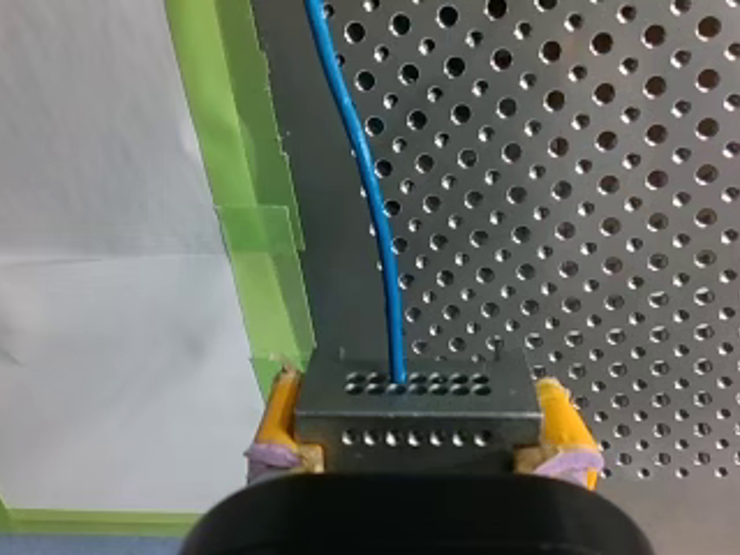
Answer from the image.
depth from camera for pixel <616, 220> ~31.2 cm
Does the gap between the lens and pixel <112, 523> exceed 30 cm? Reply YES or NO. YES
camera to pixel <588, 274> distance pls ~32.5 cm
Please report the distance between the lens and pixel <692, 371>. ~33.6 cm
For this image, determine the depth of pixel <447, 93>. ~30.1 cm
More than 20 cm between the camera and pixel <537, 179>? Reply YES or NO. YES
